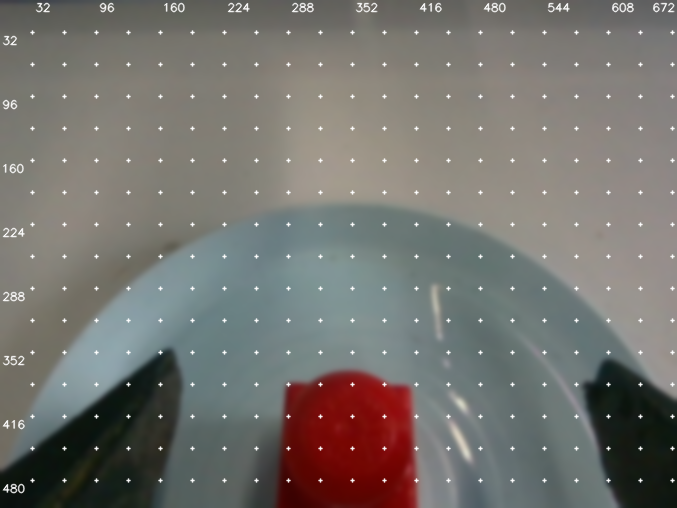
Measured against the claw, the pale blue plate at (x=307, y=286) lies left.
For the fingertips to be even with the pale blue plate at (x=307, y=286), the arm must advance 6.9 cm.
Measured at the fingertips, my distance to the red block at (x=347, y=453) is 1.8 cm.
